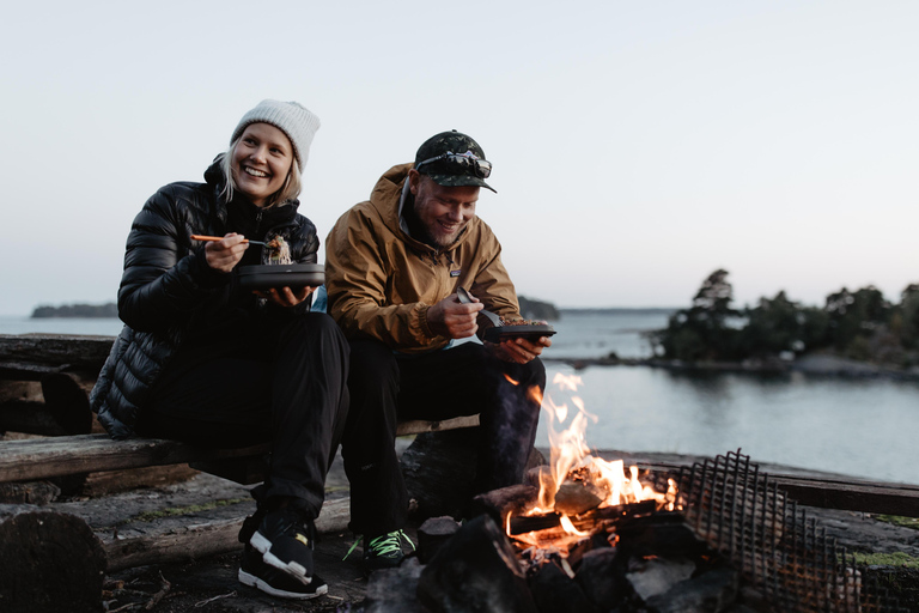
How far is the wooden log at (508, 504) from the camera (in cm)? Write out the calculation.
Endpoints: (470, 514), (537, 498)
Real size ≈ 25.2 cm
Size in the image = √((537 - 470)² + (514 - 498)²) = 69 px
Focal length ≈ 660 px
Distance from the camera = focal length · real size / size in the image = 660 · 25.2 / 69 = 241.0 cm
